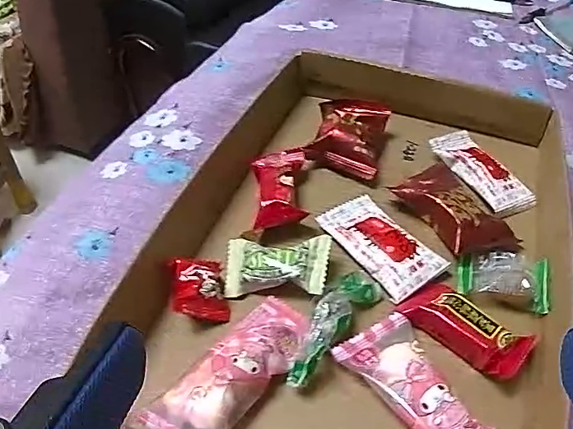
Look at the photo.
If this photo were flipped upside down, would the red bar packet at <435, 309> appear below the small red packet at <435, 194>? no
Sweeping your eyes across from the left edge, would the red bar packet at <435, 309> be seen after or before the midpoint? after
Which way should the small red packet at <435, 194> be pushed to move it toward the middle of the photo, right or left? left
